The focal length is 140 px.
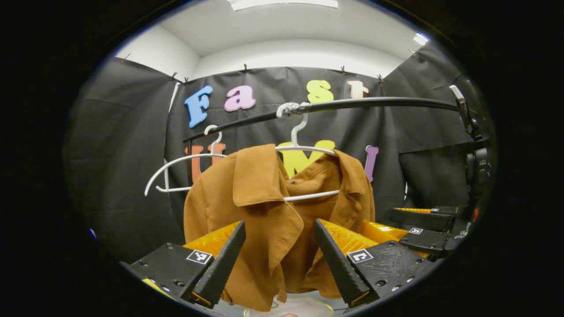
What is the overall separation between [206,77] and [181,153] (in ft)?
2.32

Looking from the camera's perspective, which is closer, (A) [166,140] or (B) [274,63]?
(A) [166,140]

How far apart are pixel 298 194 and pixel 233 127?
206 mm

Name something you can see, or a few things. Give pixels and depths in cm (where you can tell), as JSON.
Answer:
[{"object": "shirt", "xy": [264, 220], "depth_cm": 18.1}, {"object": "white hanger", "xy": [295, 147]}, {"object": "rail", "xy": [374, 103], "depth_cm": 15.1}]

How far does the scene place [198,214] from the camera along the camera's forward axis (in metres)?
0.16

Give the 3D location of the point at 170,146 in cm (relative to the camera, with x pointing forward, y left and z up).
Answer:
(70.9, 74.6, 10.3)

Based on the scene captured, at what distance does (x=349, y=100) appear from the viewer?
168 mm

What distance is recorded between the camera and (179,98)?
76.0 cm

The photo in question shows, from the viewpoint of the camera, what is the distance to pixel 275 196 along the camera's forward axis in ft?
0.51

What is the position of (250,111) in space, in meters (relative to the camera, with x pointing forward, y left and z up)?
(0.771, 0.187, 0.333)

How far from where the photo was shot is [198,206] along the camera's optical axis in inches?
6.34

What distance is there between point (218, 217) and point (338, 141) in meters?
0.71

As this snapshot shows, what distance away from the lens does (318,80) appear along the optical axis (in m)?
0.76

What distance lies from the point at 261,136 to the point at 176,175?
628mm

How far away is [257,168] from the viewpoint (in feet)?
0.57

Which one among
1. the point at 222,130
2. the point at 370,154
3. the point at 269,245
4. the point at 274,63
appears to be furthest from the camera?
the point at 274,63

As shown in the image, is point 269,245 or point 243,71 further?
point 243,71

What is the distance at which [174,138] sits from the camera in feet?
2.37
